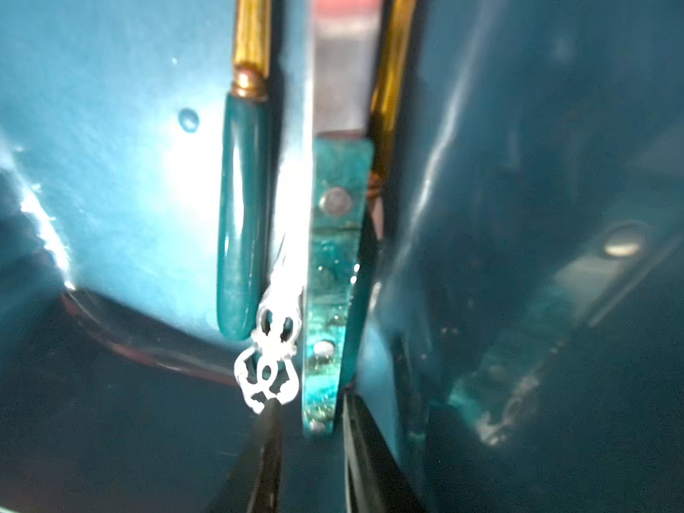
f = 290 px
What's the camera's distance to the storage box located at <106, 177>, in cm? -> 8.2 cm
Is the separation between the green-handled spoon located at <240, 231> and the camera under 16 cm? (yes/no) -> yes
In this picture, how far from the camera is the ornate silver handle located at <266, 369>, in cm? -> 10.7 cm
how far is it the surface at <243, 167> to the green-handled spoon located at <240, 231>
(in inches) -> 0.7 in
